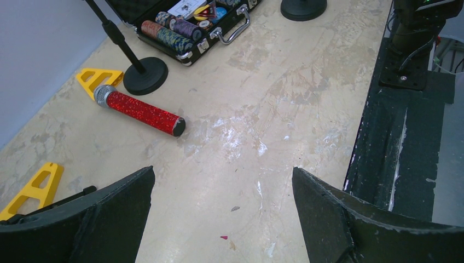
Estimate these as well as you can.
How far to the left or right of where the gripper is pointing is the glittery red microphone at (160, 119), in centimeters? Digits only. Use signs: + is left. 13.5
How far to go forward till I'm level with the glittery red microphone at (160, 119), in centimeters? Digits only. 23.7
